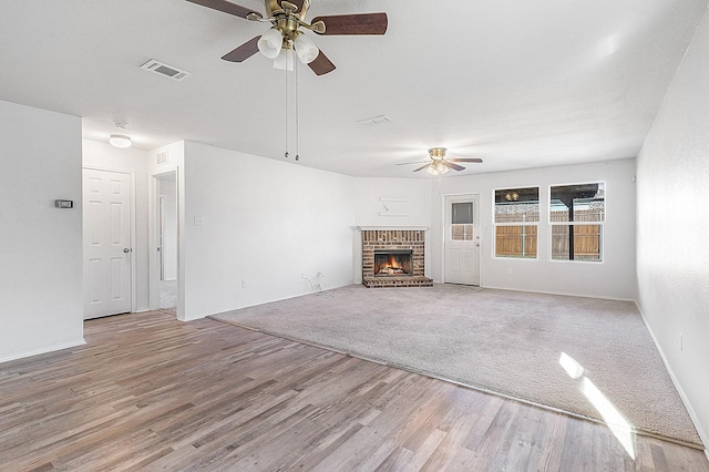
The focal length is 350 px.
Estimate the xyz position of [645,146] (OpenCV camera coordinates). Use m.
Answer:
(3.89, -1.19, 4.71)

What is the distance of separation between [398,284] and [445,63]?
559 cm

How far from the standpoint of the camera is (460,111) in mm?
3633

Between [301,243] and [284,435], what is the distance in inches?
187

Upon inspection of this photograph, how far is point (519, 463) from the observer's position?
190 centimetres

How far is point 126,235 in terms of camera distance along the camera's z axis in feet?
17.6

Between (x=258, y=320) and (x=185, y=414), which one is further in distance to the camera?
(x=258, y=320)

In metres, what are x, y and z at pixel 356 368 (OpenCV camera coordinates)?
(0.02, 1.21, 3.22)

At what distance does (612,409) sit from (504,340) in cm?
148

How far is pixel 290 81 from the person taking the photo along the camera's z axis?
2.96m

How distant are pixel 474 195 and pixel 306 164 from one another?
3.84 metres

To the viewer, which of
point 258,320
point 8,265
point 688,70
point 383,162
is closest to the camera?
point 688,70

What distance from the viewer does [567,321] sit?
15.5ft

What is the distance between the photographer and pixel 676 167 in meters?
2.81

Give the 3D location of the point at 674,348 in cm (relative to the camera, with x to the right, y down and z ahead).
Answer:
(265, 93, 291)

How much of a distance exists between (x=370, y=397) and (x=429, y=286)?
5315 millimetres

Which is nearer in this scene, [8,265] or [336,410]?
[336,410]

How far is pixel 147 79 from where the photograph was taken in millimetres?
2900

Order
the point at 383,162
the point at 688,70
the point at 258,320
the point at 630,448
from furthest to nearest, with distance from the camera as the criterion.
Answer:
1. the point at 383,162
2. the point at 258,320
3. the point at 688,70
4. the point at 630,448

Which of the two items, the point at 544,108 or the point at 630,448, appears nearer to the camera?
the point at 630,448

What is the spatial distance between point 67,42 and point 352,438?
314cm

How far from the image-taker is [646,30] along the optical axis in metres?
2.17

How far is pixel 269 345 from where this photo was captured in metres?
3.84
